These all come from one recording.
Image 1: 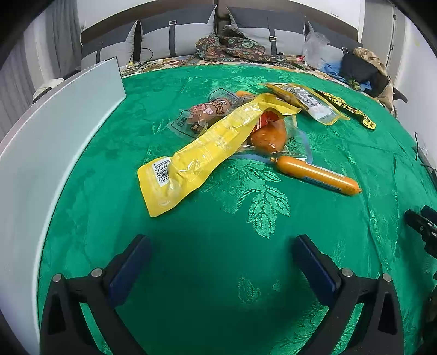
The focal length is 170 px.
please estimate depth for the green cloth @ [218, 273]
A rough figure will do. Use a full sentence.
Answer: The camera is separated from the green cloth @ [218, 273] by 10 centimeters.
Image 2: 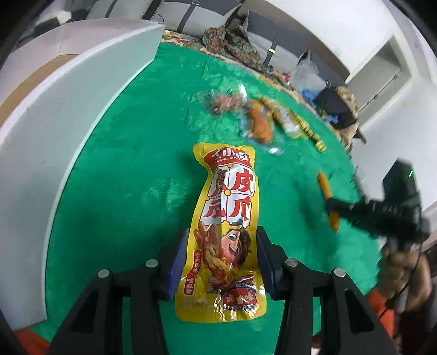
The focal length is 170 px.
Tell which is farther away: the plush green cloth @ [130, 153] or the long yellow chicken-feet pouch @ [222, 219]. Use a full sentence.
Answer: Between the plush green cloth @ [130, 153] and the long yellow chicken-feet pouch @ [222, 219], the more distant from the lens is the plush green cloth.
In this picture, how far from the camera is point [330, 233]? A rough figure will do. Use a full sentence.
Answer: In camera coordinates, point [330, 233] has a depth of 27 centimeters.
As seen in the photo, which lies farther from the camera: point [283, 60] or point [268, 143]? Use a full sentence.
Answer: Seen from the camera, of point [283, 60] and point [268, 143] the further one is point [283, 60].
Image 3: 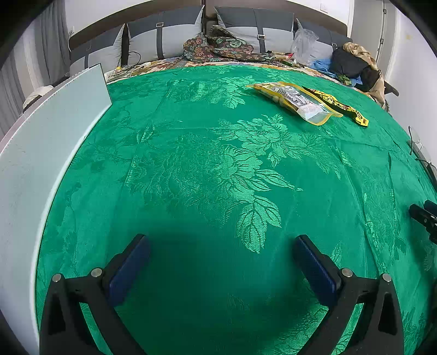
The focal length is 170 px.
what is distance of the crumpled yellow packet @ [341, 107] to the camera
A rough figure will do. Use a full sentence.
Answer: The distance from the camera to the crumpled yellow packet @ [341, 107] is 24 centimeters.
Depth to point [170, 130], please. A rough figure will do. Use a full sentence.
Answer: The distance between the lens and point [170, 130] is 19 centimeters.
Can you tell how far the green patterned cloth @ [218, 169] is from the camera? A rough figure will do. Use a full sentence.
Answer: The camera depth at the green patterned cloth @ [218, 169] is 15 centimeters.
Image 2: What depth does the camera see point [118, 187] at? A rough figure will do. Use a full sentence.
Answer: Point [118, 187] lies at roughly 15 centimeters from the camera.
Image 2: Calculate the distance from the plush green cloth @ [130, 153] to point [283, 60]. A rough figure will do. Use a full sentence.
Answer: The segment joining the plush green cloth @ [130, 153] and point [283, 60] has a length of 136 centimeters.
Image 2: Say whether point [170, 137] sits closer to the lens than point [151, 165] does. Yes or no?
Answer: No.
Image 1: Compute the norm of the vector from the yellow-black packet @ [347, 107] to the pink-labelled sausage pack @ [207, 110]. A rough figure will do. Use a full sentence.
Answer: The 3D distance between the yellow-black packet @ [347, 107] and the pink-labelled sausage pack @ [207, 110] comes to 29 centimeters.
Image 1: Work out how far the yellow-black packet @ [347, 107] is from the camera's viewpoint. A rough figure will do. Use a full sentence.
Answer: The camera sees the yellow-black packet @ [347, 107] at a depth of 24 centimeters.
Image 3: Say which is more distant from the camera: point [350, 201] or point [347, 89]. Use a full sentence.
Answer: Depth comparison of point [350, 201] and point [347, 89]: the farther is point [347, 89].
